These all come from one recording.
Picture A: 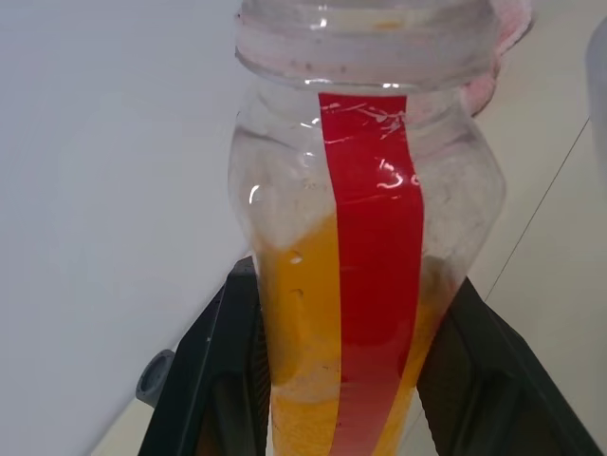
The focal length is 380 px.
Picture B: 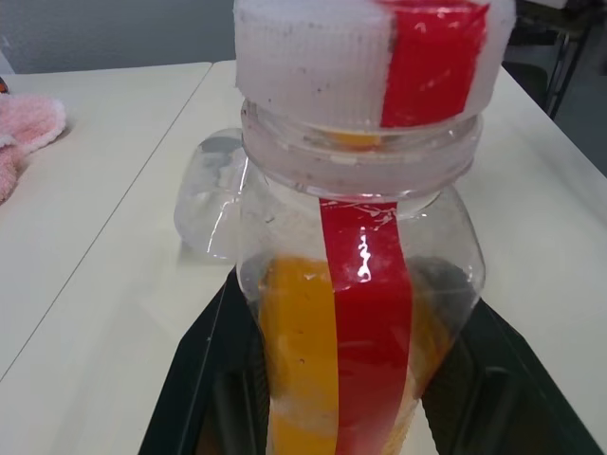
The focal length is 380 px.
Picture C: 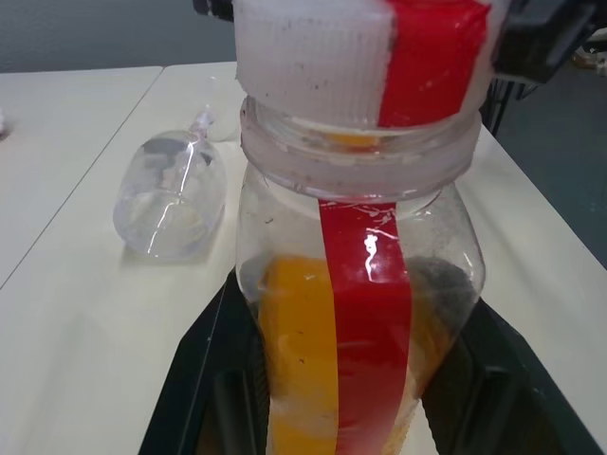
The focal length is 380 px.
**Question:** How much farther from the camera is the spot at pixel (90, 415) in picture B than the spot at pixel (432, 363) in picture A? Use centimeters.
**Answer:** 12.7

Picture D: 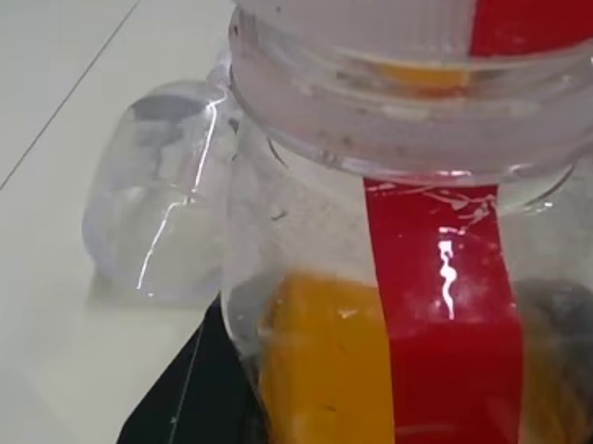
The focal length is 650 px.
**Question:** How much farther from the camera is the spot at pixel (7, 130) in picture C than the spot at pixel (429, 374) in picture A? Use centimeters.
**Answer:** 37.9

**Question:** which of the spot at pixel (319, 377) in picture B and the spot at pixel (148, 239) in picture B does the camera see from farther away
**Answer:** spot at pixel (148, 239) in picture B

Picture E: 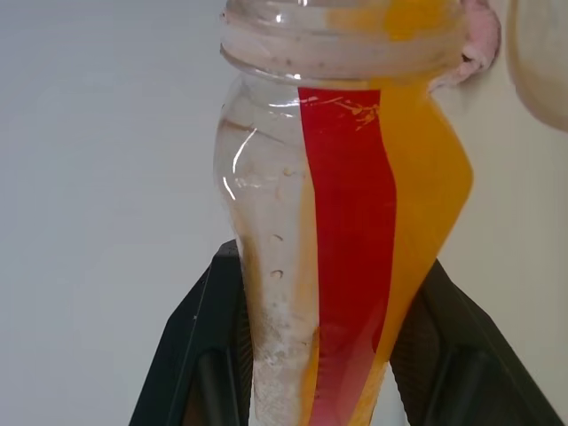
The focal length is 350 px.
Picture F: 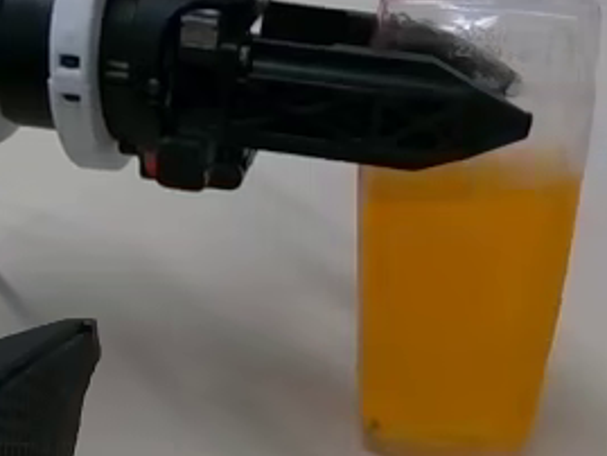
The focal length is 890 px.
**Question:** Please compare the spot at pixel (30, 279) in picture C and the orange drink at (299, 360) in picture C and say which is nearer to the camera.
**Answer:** orange drink at (299, 360) in picture C

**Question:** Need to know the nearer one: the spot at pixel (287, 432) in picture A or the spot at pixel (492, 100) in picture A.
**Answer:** spot at pixel (287, 432) in picture A

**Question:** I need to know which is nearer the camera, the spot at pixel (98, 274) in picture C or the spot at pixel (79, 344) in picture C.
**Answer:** spot at pixel (79, 344) in picture C

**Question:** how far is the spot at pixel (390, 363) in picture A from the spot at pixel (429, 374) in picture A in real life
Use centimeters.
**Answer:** 0.9

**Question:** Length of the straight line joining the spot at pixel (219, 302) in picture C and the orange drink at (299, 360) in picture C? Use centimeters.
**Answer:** 1.9

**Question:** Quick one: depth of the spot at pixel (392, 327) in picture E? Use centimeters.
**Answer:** 6.9

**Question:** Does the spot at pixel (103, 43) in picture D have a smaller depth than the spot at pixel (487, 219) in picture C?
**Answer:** No

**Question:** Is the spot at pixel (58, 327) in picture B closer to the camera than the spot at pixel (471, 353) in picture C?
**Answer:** No

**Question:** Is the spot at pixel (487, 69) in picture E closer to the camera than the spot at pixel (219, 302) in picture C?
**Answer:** No

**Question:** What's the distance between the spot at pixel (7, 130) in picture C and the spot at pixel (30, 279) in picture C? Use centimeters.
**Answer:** 29.2

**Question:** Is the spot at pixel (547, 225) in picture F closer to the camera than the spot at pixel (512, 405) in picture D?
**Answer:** No

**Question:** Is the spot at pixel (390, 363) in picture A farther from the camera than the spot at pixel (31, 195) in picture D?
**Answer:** No

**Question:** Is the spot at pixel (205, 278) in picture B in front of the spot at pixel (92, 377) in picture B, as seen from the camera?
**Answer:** No

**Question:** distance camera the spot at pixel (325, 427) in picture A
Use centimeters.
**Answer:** 7.7

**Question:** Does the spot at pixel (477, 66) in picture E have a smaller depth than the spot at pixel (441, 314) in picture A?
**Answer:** No

